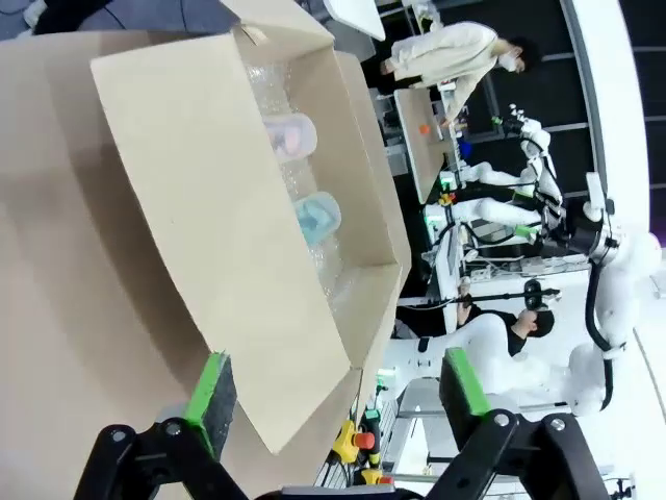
Camera distance of the mint case located at 317,218? I need it in cm. Format: JSON
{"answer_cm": 51.2}
Please report the distance between the lens and the spot at pixel 560,104. I need it in cm. Format: JSON
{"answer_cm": 361.0}
How far away from the viewer does the pink case located at 289,133 sit? I need it in cm. Format: JSON
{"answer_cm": 46.8}
Estimate depth: the spot at pixel 210,330. I need it in cm. Format: JSON
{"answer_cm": 25.2}
How far into the scene is the spot at pixel 584,280, counting from the camera? I need it in cm. Format: JSON
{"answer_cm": 420.2}
How much distance separates the camera from the spot at pixel 366,14? I need it in cm. Format: JSON
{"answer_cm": 107.1}
Which one is more distant from the lens: the spot at pixel 108,301 or the spot at pixel 654,208? Format: JSON
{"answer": "spot at pixel 654,208"}
